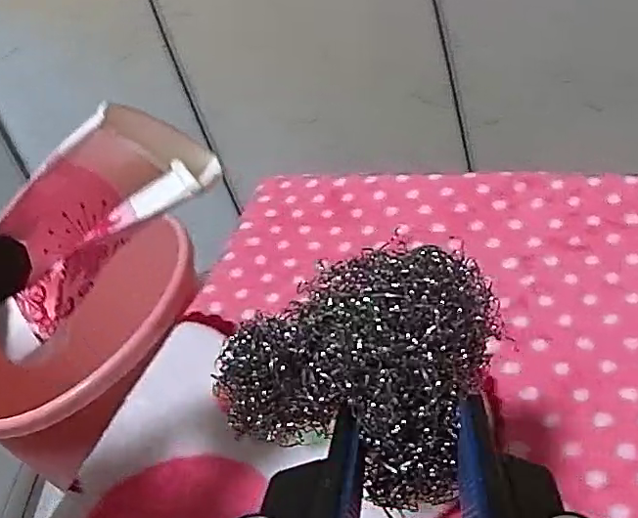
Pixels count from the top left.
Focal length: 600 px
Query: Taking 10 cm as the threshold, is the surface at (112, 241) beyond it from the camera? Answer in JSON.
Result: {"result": true}
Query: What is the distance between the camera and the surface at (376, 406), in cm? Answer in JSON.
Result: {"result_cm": 12.1}
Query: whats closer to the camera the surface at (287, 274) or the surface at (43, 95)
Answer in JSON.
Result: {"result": "surface at (287, 274)"}
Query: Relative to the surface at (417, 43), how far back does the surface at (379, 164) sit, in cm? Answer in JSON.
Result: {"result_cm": 13.6}
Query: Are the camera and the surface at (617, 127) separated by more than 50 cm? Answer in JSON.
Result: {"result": true}
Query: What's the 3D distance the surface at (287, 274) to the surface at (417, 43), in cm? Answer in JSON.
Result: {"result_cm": 57.7}
